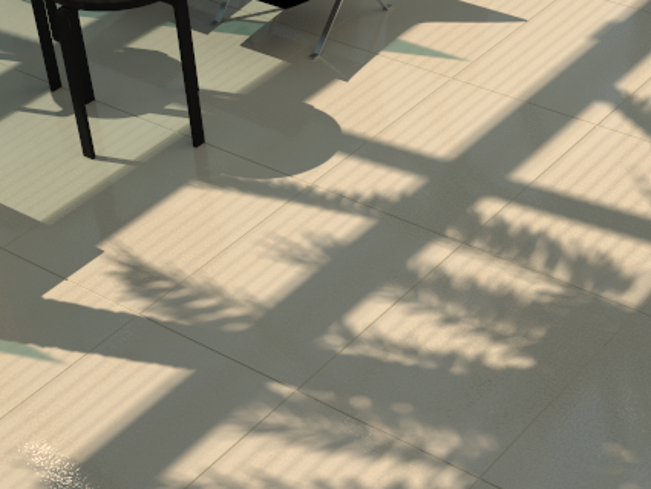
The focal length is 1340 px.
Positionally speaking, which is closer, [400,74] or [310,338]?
[310,338]

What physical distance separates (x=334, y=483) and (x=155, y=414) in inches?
30.6

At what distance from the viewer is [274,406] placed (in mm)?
4952

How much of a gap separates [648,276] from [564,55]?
186 centimetres

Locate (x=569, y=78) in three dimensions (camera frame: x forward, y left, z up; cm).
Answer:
(681, -120, 80)

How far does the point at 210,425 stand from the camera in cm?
489

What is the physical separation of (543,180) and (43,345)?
233 centimetres

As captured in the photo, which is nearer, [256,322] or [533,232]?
[256,322]

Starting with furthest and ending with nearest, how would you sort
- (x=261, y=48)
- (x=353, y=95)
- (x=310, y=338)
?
1. (x=261, y=48)
2. (x=353, y=95)
3. (x=310, y=338)

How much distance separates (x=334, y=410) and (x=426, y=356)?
1.50 feet

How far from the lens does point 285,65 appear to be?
23.2 ft

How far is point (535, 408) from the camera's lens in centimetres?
487

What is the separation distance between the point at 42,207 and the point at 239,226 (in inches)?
36.4

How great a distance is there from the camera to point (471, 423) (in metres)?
4.82

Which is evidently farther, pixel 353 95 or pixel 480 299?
pixel 353 95

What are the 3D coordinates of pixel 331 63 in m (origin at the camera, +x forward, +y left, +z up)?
(7.06, -0.03, 0.90)

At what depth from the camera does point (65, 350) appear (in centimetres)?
529

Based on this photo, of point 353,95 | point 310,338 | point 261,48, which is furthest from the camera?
point 261,48

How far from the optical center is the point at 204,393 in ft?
16.5

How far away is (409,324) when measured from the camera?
17.4 feet

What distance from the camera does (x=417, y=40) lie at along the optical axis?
721 centimetres

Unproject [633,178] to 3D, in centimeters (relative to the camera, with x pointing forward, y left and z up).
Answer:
(606, -137, 28)

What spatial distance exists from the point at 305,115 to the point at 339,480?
249 centimetres
